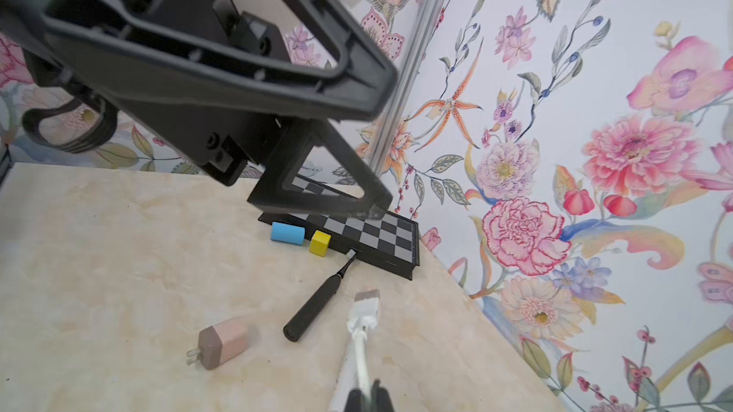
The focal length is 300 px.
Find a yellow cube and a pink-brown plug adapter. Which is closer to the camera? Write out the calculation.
Yellow cube: at (320, 242), depth ≈ 53.3 cm
Pink-brown plug adapter: at (221, 342), depth ≈ 32.2 cm
Compare the depths: 32.2 < 53.3
Closer to the camera: pink-brown plug adapter
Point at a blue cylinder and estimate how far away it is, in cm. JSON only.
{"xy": [287, 232], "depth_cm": 52.7}
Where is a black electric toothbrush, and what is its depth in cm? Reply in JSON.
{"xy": [318, 303], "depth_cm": 43.6}
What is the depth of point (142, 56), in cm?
6.5
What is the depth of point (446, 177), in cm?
68.8
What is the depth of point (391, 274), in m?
0.581
